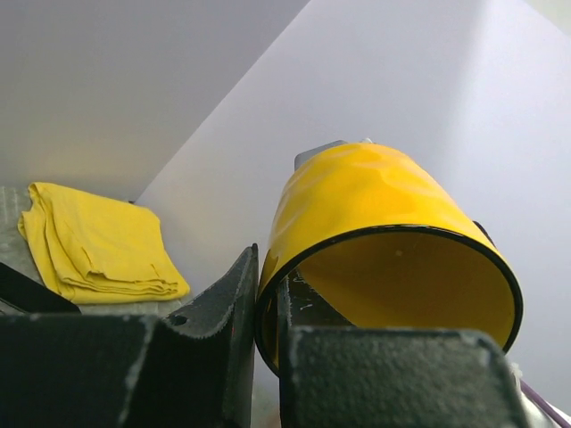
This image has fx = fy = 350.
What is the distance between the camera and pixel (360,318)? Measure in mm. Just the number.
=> 159
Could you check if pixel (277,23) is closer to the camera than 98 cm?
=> yes
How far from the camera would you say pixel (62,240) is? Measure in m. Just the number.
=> 0.566
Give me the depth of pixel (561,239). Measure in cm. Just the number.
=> 59.0
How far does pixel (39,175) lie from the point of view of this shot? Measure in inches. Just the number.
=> 25.0
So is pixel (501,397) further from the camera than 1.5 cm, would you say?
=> yes
